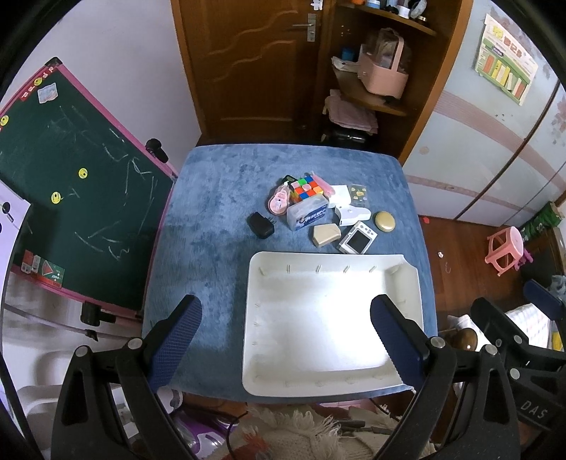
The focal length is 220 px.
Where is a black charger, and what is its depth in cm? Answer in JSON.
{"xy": [261, 225], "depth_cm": 46.1}
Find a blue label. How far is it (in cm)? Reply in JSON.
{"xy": [310, 216], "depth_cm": 45.3}
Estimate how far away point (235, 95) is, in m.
1.204
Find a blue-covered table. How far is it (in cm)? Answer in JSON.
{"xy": [219, 198], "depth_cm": 51.6}
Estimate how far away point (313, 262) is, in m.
0.400
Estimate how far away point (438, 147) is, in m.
0.763
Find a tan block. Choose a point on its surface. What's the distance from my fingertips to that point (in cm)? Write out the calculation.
Where the fingertips would meet: at (283, 293), depth ≈ 13.1 cm
Tan block: at (326, 234), depth ≈ 45.3 cm
Forward = object depth - fingertip depth = 45.3 - 13.1 = 32.2 cm
Right of the fingertips ≈ 9.1 cm
Down from the fingertips ≈ -3.9 cm
Straight-line distance = √(forward² + right² + down²) = √(32.2² + 9.1² + (-3.9)²) = 33.7 cm
